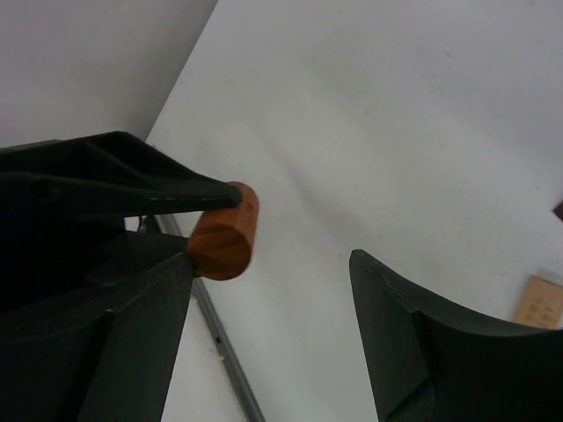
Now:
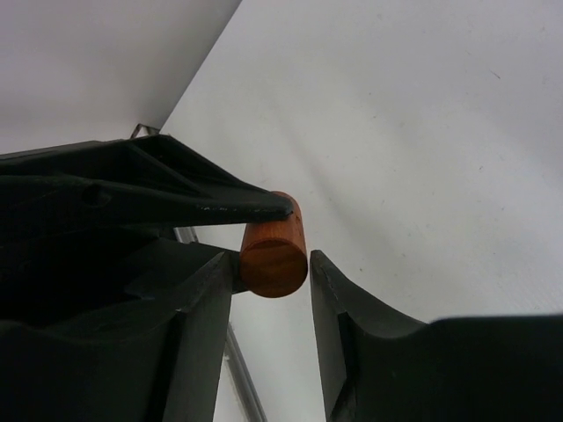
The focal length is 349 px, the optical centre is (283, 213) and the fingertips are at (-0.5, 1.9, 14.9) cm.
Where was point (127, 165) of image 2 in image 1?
[82, 161]
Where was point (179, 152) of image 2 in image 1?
[134, 147]
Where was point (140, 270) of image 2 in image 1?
[102, 259]
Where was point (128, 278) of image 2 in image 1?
[90, 267]
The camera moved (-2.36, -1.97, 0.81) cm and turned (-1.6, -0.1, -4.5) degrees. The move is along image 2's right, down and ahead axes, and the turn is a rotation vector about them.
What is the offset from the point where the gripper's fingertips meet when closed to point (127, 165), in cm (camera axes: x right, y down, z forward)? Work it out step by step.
Same point in image 1: (82, 161)
Lens distortion: small
With the camera's turn undone = (82, 161) rotated by (1.6, 0.1, 4.5) degrees = (87, 135)
Parallax in x = 87 - 127 = -40 px
Pixels from centre = 87 - 283 = -196 px
Depth = (focal length * move right - pixels from centre * move ahead) / parallax = (349 * (-2.36) - (-196) * 0.81) / (-40) = (-823.64 - (-158.76)) / (-40) = -664.88 / (-40) = 16.6 cm
Right of the camera = (x - centre x) * depth / focal length = (127 - 283) * 16.6 / 349 = -7.4 cm
Down from the camera = (y - centre y) * depth / focal length = (165 - 213) * 16.6 / 349 = -2.3 cm
From the fingertips = (right, down, depth) - fingertips = (-7.4, -2.3, 16.6) - (-0.5, 1.9, 14.9) = (-6.9, -4.2, 1.7) cm
Would the fingertips close on that exact spot? no
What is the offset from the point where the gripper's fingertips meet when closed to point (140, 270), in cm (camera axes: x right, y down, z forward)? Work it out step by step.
Same point in image 1: (102, 259)
Lens distortion: small
With the camera's turn undone = (102, 259) rotated by (1.6, 0.1, 4.5) degrees = (101, 235)
Parallax in x = 101 - 140 = -39 px
Pixels from centre = 101 - 283 = -182 px
Depth = (focal length * move right - pixels from centre * move ahead) / parallax = (349 * (-2.36) - (-182) * 0.81) / (-39) = (-823.64 - (-147.42)) / (-39) = -676.22 / (-39) = 17.3 cm
Right of the camera = (x - centre x) * depth / focal length = (140 - 283) * 17.3 / 349 = -7.1 cm
Down from the camera = (y - centre y) * depth / focal length = (270 - 213) * 17.3 / 349 = 2.8 cm
From the fingertips = (right, down, depth) - fingertips = (-7.1, 2.8, 17.3) - (-0.5, 1.9, 14.9) = (-6.6, 0.9, 2.4) cm
Would the fingertips close on that exact spot? no
